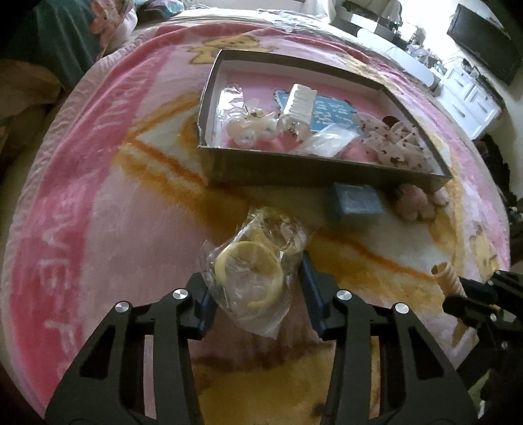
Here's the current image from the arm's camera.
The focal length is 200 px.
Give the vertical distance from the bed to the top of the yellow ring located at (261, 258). approximately 1.4 inches
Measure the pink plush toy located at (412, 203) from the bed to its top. approximately 1.1 inches
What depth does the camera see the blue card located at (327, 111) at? approximately 9.0 inches
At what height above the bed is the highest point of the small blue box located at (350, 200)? approximately 1.0 inches
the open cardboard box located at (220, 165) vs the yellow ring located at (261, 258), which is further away the open cardboard box
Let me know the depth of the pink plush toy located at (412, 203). approximately 5.9 inches
